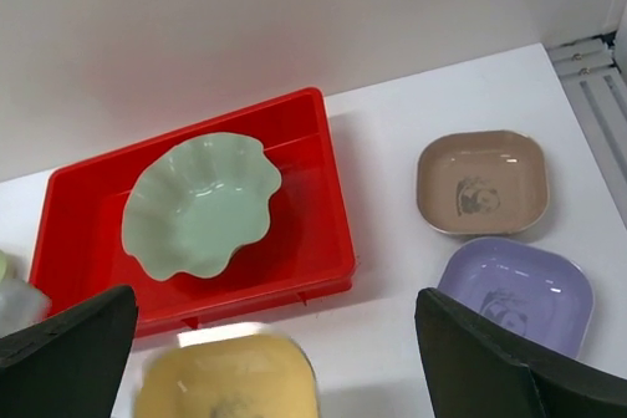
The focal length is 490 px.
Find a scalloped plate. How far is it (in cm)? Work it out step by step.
Pixel: (197, 207)
Opposite edges: (137, 259), (263, 154)
Apparent span = sqrt((263 - 137)^2 + (259 - 154)^2) = 164 px
Actual span: about 21.1 cm
Distance = focal length * actual span / apparent span = 490 * 21.1 / 164 = 63.0 cm
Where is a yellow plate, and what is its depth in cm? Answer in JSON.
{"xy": [233, 409], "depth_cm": 36.8}
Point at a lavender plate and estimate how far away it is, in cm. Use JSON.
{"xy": [528, 289], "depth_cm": 52.0}
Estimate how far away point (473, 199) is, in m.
0.591
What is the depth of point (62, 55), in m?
0.662
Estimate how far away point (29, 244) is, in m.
0.796
